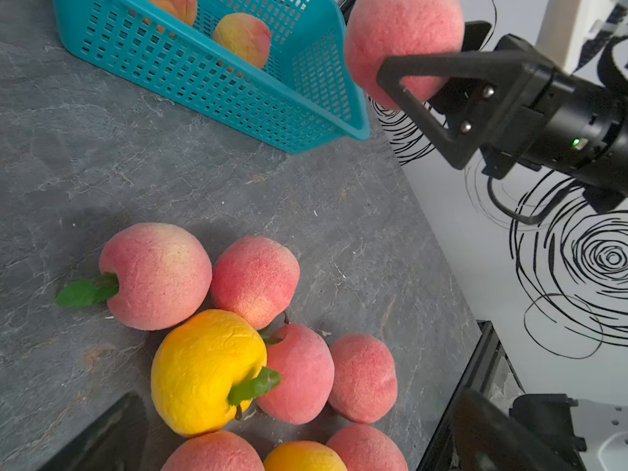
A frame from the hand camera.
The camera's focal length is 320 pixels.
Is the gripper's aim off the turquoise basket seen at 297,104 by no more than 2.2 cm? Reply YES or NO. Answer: NO
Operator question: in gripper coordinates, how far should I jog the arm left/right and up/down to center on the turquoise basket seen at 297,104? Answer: 0.2 cm left / 3.8 cm up
